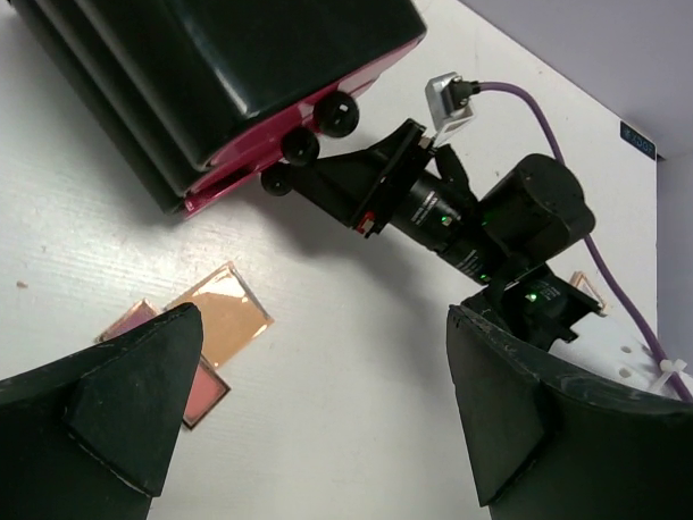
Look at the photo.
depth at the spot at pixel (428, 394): 48.3 centimetres.
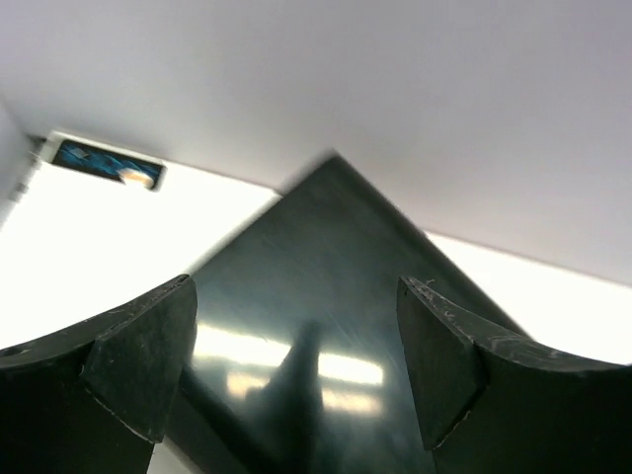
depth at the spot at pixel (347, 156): 36.6 centimetres.
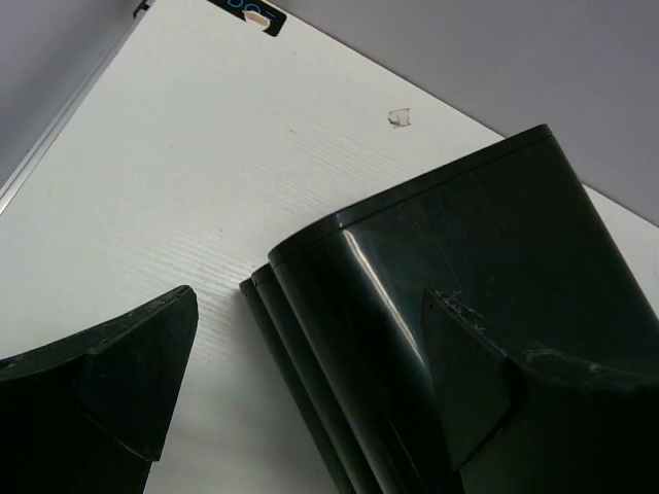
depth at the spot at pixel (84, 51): 35.6 centimetres.
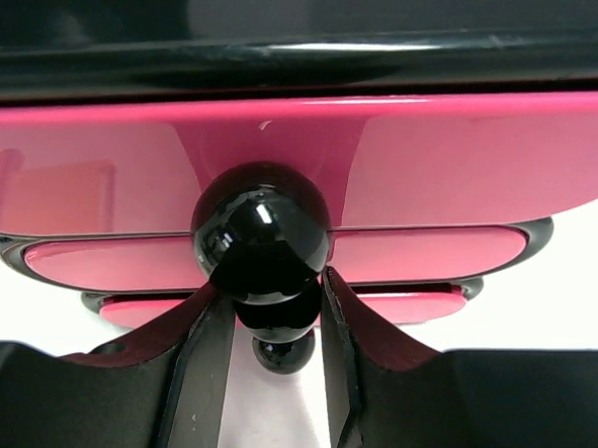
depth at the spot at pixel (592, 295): 23.2 centimetres.
